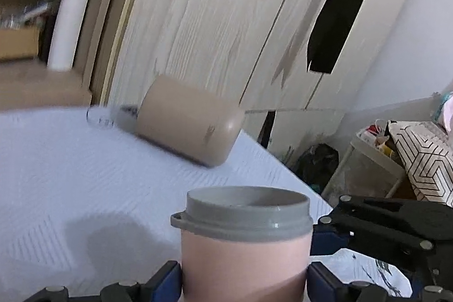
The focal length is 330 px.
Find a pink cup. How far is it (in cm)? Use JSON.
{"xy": [245, 237], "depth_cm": 11.5}
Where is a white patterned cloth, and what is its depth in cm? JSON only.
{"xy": [81, 201], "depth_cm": 25.4}
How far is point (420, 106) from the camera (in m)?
1.215
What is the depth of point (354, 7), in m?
0.715
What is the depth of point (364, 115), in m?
1.402
